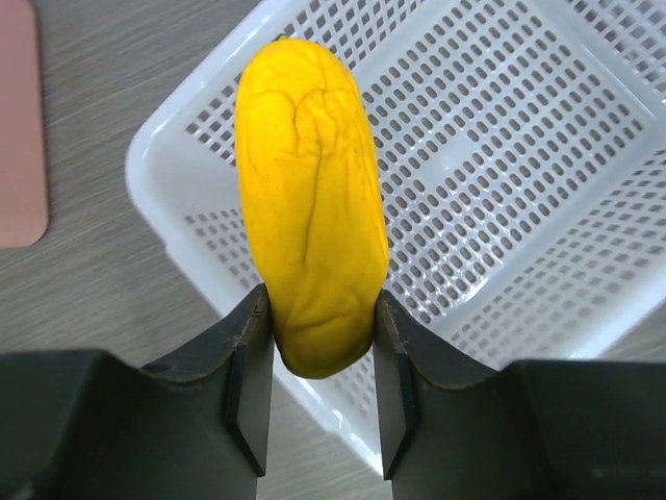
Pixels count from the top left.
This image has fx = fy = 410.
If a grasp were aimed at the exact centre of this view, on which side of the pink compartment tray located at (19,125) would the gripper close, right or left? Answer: Right
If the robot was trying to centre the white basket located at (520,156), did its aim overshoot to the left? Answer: Yes
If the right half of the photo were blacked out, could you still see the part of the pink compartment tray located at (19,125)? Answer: Yes
